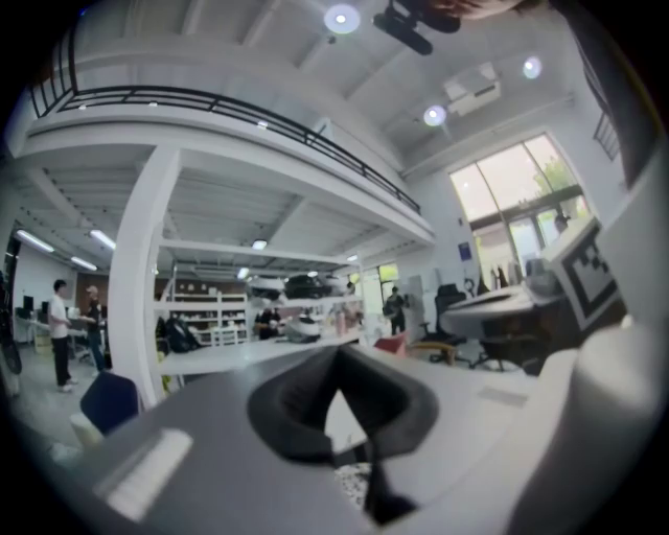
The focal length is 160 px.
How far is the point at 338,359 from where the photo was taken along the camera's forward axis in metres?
0.105
